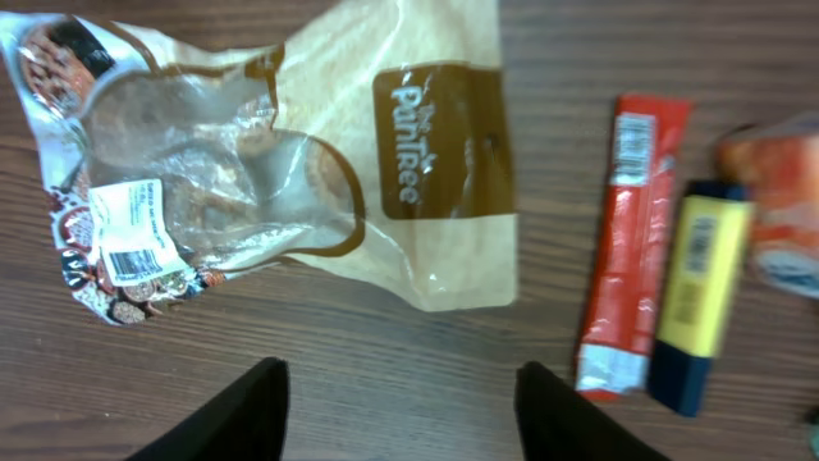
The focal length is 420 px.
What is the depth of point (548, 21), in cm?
19.5
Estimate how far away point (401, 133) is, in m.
0.189
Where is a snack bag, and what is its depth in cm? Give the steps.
Pixel: (309, 149)
Endpoints: (43, 169), (509, 150)
Size in the image = √((509 − 43)² + (169 − 150)²) = 466 px
Actual size ≈ 23.0 cm
Depth = focal length × actual size / size in the image = 420 × 23.0 / 466 = 20.7 cm
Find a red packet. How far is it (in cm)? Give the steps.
Pixel: (653, 117)
Endpoints: (607, 400), (655, 98)
Size in the image = √((655 − 607)² + (400 − 98)²) = 306 px
Actual size ≈ 15.3 cm
Depth = focal length × actual size / size in the image = 420 × 15.3 / 306 = 21.0 cm
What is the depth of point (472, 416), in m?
0.235
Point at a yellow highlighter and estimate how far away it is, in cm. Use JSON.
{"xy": [718, 209], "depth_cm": 18.6}
